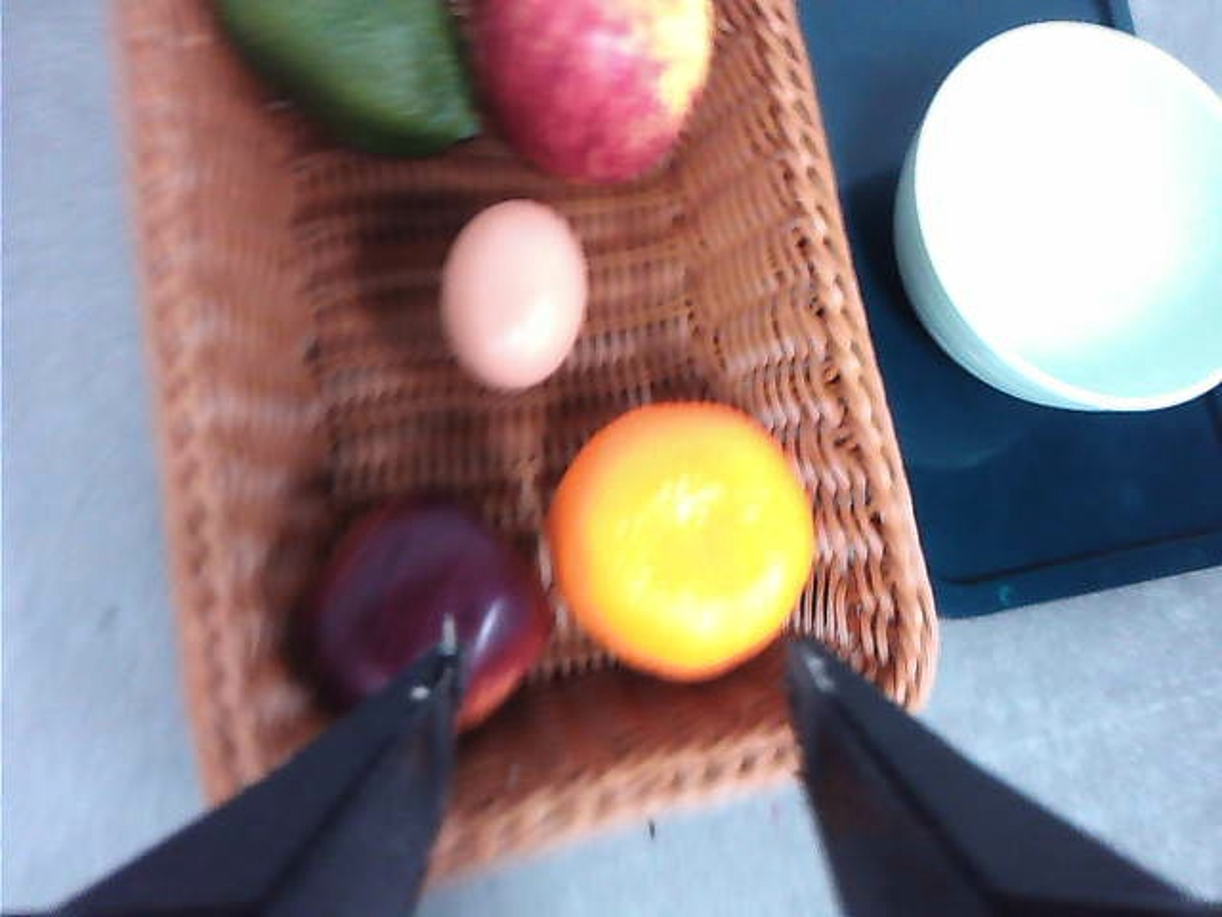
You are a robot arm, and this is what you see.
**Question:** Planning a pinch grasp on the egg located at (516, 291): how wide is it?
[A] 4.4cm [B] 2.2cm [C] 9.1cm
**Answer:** A

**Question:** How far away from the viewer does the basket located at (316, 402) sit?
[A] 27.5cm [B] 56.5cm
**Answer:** A

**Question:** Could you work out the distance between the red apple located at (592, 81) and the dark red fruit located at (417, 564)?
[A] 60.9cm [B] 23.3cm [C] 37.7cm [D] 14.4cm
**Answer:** D

